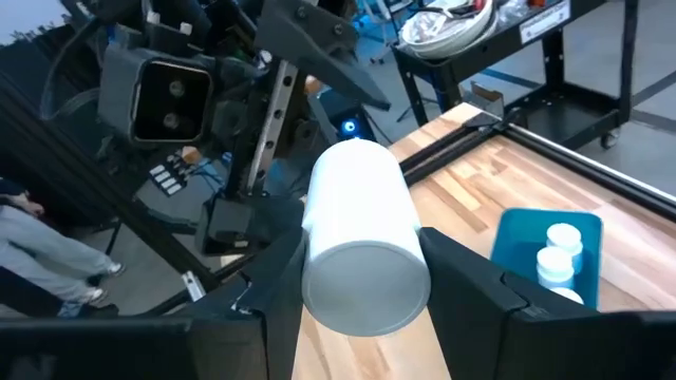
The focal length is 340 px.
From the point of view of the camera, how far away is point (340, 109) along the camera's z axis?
2175 millimetres

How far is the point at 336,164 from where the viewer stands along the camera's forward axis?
0.13 meters

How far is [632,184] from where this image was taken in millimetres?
534

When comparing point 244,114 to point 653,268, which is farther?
point 653,268

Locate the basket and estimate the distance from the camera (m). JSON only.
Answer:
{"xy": [518, 238], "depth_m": 0.553}

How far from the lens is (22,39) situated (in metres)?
3.06

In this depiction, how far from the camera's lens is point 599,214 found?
533 millimetres

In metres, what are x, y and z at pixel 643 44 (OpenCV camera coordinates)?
(1.909, -0.886, 2.107)

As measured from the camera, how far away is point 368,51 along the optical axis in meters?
3.99

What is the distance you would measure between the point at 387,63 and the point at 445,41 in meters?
2.66

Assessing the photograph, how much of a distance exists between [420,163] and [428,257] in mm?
730

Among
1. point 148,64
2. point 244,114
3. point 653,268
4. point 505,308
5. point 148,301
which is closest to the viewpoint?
point 505,308

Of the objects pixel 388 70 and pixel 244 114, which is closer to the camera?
pixel 244 114

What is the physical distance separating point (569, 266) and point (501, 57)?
39.96 inches

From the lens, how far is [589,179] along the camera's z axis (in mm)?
586

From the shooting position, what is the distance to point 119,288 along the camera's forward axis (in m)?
2.62

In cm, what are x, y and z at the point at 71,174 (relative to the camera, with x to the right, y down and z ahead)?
(-42.6, -2.1, 54.7)

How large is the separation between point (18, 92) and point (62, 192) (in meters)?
3.36
